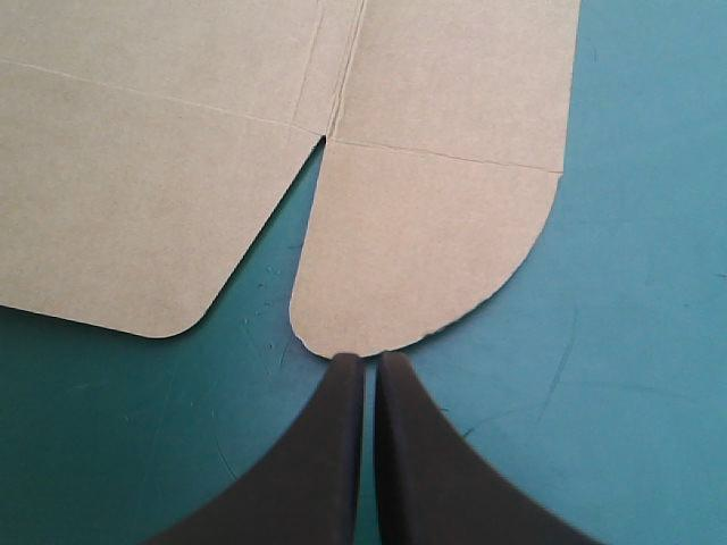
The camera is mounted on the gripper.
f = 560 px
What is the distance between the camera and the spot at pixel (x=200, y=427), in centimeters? 20.3cm.
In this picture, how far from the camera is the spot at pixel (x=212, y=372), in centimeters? 20.9cm.
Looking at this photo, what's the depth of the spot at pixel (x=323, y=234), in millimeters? 222mm.
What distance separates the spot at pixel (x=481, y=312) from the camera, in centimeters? 20.9cm.
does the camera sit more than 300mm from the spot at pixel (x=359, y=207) No.
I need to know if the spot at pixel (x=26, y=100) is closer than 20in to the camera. Yes.
